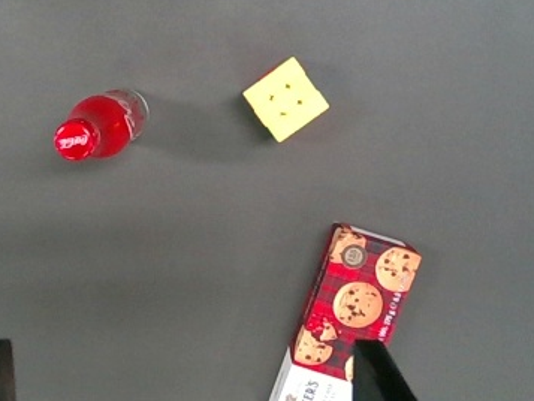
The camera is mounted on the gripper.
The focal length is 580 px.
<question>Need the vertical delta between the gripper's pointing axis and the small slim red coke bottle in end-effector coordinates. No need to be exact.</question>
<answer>Roughly 41 millimetres up.</answer>
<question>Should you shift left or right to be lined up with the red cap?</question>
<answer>Left, no doubt.</answer>
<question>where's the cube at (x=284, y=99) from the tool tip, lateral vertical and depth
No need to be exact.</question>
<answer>71 millimetres to the right, 53 millimetres up and 371 millimetres forward, relative to the hand.</answer>
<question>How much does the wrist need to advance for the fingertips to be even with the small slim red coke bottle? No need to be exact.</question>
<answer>About 285 millimetres, forward only.</answer>
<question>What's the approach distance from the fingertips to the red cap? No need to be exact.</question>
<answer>247 millimetres from the fingertips.</answer>
